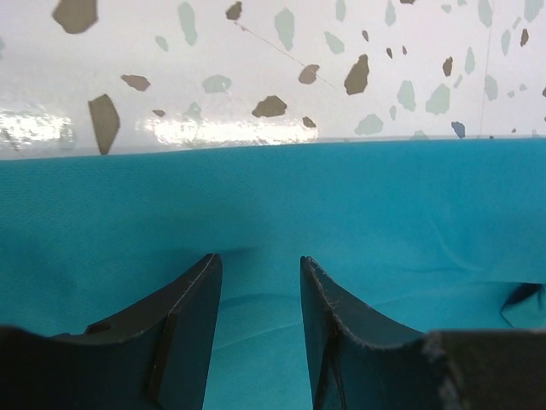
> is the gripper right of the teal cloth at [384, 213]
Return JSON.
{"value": false}
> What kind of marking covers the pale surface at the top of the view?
Scattered irregular terrazzo-like flecks
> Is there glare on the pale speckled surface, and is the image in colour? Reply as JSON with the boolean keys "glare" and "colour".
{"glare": true, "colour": true}
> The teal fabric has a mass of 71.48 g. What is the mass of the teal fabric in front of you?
The teal fabric has a mass of 71.48 g.
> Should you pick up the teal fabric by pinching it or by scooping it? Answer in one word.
Pinching
